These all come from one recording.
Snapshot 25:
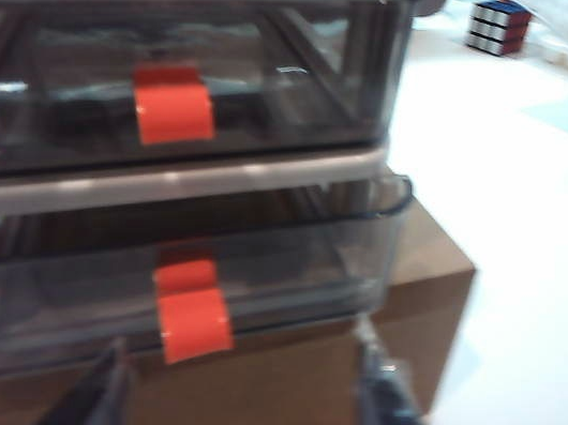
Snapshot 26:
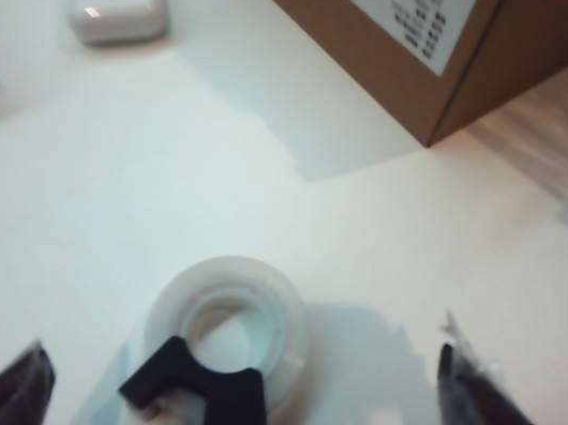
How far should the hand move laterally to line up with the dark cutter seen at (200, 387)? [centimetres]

left: 1.4 centimetres

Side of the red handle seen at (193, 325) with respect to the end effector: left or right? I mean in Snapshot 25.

left

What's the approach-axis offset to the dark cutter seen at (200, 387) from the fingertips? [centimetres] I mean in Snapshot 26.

approx. 1.9 centimetres

